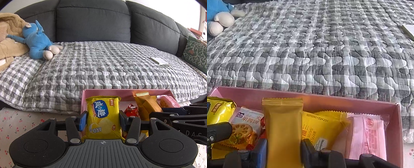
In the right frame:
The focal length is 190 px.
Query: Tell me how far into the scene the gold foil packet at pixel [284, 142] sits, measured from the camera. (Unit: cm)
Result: 13.3 cm
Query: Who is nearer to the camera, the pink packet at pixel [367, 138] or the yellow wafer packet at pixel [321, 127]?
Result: the pink packet
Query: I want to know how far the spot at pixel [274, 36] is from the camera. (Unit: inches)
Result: 15.1 in
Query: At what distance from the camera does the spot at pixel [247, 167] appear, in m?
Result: 0.089 m
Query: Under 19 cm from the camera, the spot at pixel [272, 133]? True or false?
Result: true
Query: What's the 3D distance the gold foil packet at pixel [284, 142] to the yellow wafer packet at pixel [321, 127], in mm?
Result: 70 mm
